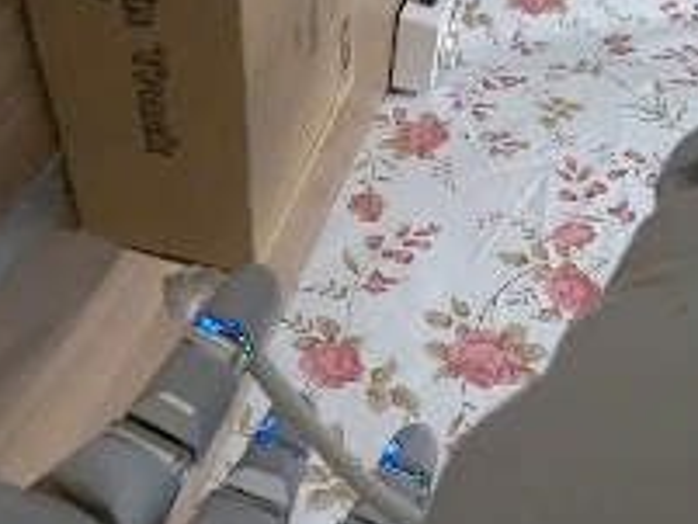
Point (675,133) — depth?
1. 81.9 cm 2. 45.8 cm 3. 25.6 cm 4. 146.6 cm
1
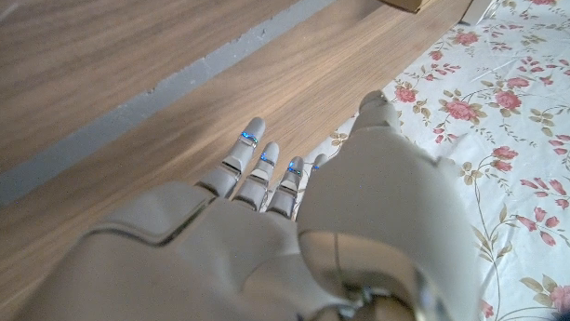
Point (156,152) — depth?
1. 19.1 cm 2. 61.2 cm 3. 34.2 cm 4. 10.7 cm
1
